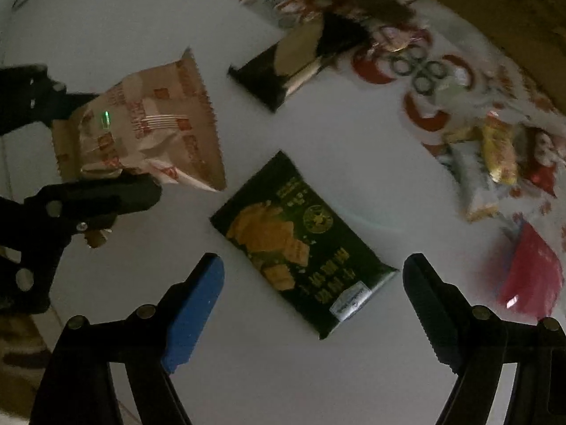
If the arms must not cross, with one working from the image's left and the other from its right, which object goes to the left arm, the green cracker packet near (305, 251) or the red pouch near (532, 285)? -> The green cracker packet.
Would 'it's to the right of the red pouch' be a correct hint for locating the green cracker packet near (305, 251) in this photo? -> No.
